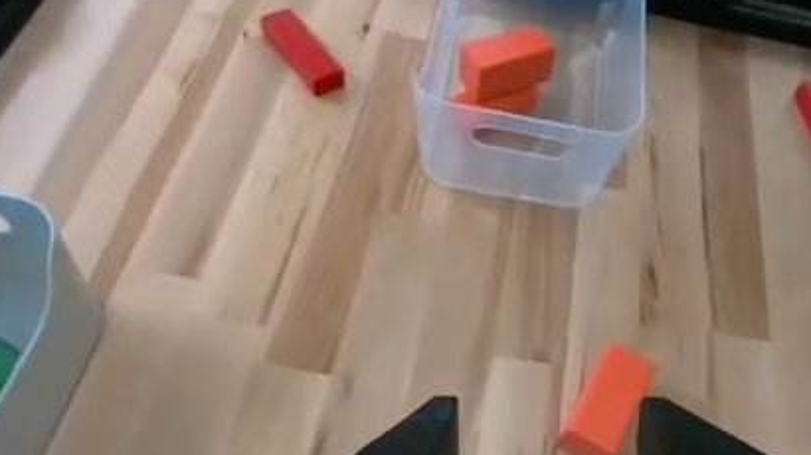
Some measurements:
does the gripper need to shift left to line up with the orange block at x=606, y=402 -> No.
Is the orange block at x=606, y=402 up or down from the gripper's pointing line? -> Down.
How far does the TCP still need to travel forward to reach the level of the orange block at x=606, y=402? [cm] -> ~21.1 cm.
